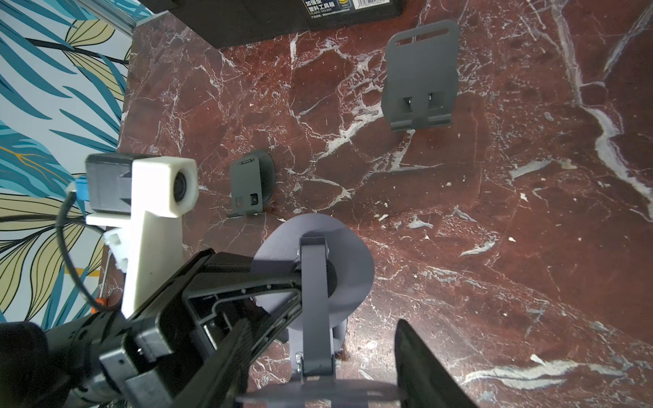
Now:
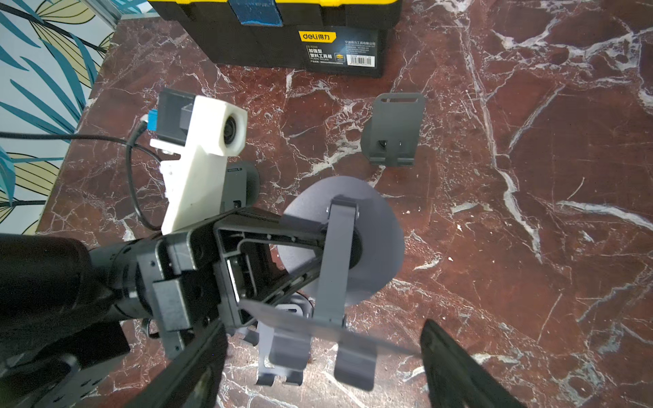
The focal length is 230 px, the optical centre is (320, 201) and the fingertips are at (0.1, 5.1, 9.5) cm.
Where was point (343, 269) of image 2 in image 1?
[322, 303]
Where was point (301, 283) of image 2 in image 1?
[284, 323]
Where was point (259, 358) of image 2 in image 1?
[291, 354]
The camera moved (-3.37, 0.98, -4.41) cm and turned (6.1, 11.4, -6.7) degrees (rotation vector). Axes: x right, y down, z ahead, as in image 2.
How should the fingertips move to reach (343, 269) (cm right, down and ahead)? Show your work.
In image 1: (322, 303)
Lens distortion: small
Corrected for the turn = (322, 303) rotated by (-6.1, -11.4, 6.7) degrees = (260, 334)
Disparity in x = 260 - 343 = -83 px
Pixels from centre = 260 - 320 = -60 px
Depth = (focal length * move right - pixels from centre * move ahead) / disparity = (230 * (-3.37) - (-60) * (-4.41)) / (-83) = (-775.1 - 264.6) / (-83) = -1039.7 / (-83) = 12.5 cm
Right of the camera ≈ 1.2 cm
Down from the camera ≈ 3.5 cm
Offset = (right, down, depth) - fingertips = (1.2, 3.5, 12.5) - (0.1, 5.1, 9.5) = (1.1, -1.6, 3.0) cm
Is that point where the fingertips would close? no
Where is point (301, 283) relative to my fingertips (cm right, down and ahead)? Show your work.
In image 1: (284, 323)
Lens distortion: small
Corrected for the turn = (284, 323) rotated by (-6.1, -11.4, 6.7) degrees = (213, 357)
Disparity in x = 213 - 301 = -88 px
Pixels from centre = 213 - 320 = -107 px
Depth = (focal length * move right - pixels from centre * move ahead) / disparity = (230 * (-3.37) - (-107) * (-4.41)) / (-88) = (-775.1 - 471.87) / (-88) = -1246.97 / (-88) = 14.2 cm
Right of the camera ≈ -1.2 cm
Down from the camera ≈ 4.7 cm
Offset = (right, down, depth) - fingertips = (-1.2, 4.7, 14.2) - (0.1, 5.1, 9.5) = (-1.3, -0.4, 4.7) cm
Is that point where the fingertips would close? no
